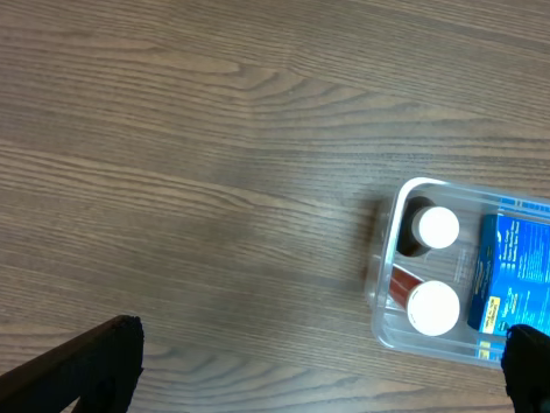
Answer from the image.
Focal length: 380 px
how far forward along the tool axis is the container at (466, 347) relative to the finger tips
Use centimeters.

16.5

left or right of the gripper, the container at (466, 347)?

right

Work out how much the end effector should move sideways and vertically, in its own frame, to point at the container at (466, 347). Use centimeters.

12.4 right, then 17.9 down

